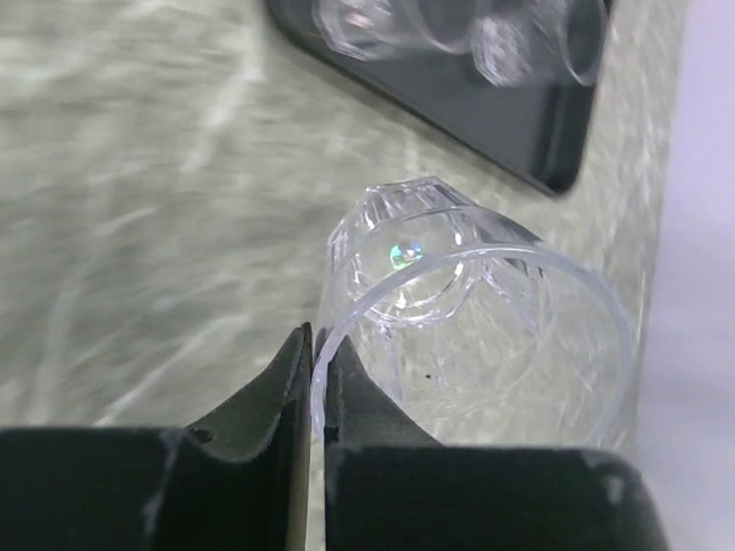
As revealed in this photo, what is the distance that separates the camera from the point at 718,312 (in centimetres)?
69.6

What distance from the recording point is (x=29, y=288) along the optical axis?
20.7 centimetres

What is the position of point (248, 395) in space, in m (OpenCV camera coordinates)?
(-0.022, 0.022, 0.094)

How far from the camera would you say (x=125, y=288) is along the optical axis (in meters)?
0.23

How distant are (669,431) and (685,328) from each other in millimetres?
151

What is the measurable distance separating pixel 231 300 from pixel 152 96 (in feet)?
0.35

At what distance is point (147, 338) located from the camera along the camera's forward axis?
245 mm

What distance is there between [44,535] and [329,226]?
28.8 cm

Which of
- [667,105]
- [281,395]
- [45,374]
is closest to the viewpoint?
[281,395]

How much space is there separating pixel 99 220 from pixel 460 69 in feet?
0.89

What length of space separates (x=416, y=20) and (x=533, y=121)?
0.16m

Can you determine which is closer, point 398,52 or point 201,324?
point 201,324

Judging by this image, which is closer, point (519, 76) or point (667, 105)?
point (519, 76)

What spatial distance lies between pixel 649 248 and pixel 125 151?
0.66 meters

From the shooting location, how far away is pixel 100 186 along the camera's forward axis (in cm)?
22.2

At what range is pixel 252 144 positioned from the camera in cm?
27.1

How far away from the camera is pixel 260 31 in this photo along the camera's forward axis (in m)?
0.27

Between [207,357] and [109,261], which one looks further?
[207,357]

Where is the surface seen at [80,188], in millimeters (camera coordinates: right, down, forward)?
(-123, -37, 216)

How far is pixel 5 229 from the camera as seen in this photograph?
19.9 centimetres

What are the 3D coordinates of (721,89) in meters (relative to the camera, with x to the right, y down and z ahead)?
(0.450, -0.237, 0.679)

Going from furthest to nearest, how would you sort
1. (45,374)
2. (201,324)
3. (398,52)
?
(398,52)
(201,324)
(45,374)

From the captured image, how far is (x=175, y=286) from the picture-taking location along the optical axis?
25.1 centimetres
